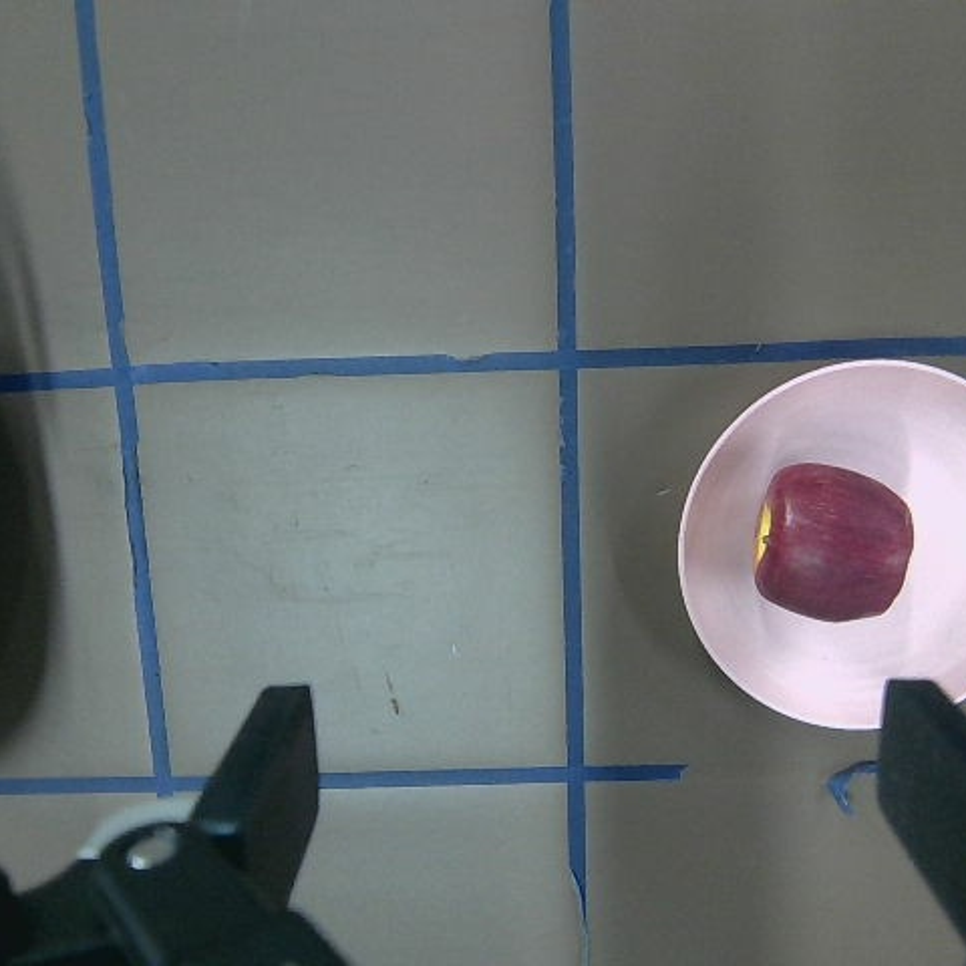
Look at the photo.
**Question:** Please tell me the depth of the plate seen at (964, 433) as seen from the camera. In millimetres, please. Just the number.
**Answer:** 493

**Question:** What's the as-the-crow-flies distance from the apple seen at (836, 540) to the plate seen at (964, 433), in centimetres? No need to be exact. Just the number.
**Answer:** 11

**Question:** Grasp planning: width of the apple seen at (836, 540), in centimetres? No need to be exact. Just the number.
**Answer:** 7

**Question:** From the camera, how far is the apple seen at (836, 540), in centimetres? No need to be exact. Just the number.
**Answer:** 44

